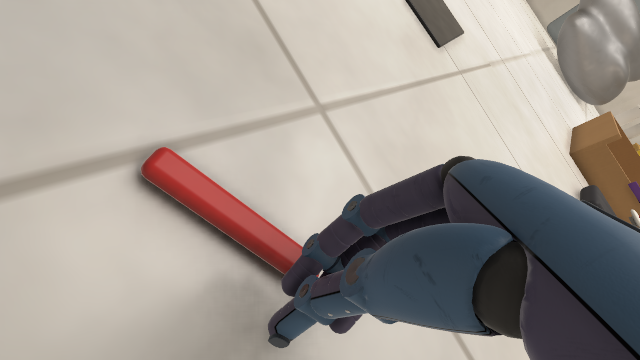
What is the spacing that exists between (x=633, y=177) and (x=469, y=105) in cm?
128.5

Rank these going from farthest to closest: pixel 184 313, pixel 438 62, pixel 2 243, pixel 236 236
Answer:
pixel 438 62 → pixel 236 236 → pixel 184 313 → pixel 2 243

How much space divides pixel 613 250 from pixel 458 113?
0.574 meters

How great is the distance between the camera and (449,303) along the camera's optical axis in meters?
0.084

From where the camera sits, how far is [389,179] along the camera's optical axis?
1.179 feet

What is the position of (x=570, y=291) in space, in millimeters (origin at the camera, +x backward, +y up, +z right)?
(-63, -21, 47)

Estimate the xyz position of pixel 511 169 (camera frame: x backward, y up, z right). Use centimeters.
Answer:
(-10.6, 0.3, 6.0)

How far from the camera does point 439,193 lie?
0.134 metres

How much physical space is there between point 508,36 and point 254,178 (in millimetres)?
1545

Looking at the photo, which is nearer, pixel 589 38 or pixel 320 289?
pixel 320 289

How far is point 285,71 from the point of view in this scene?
321mm

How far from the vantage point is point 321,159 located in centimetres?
30.1

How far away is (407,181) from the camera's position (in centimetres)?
14.7

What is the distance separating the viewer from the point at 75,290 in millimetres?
152

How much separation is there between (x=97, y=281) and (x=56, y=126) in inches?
3.27

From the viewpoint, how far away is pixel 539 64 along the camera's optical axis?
1711mm

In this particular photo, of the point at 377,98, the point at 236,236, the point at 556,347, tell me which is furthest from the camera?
the point at 377,98

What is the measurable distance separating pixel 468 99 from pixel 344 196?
1.592 feet

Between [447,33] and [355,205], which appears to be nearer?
[355,205]

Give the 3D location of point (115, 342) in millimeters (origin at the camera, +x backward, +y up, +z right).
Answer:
(-154, -73, -92)

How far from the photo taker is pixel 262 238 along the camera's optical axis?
21.0cm

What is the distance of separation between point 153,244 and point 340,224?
10.0 cm

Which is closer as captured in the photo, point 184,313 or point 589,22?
point 184,313
